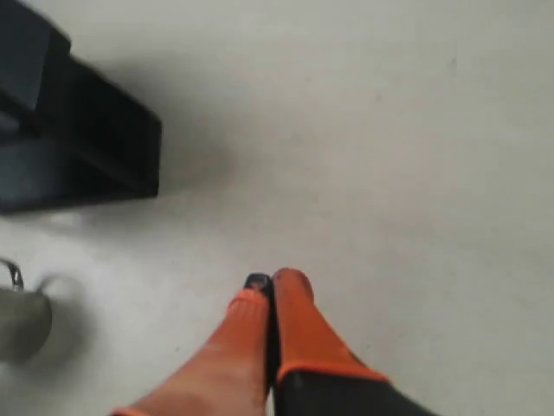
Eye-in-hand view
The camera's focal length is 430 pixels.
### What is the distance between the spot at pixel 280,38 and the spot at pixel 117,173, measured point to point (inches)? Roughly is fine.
A string stretched from the spot at pixel 280,38 to the spot at pixel 117,173 would measure 10 in.

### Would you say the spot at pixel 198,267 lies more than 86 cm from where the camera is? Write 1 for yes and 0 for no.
0

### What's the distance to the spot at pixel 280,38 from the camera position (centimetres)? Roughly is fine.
In camera coordinates, the spot at pixel 280,38 has a depth of 52 cm.

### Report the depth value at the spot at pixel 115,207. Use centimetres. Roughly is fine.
Along the camera's viewing axis, the spot at pixel 115,207 is 50 cm out.

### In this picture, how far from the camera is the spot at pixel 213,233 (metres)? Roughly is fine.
Relative to the camera, the spot at pixel 213,233 sits at a depth of 0.45 m.

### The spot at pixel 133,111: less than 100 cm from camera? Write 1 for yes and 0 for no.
1

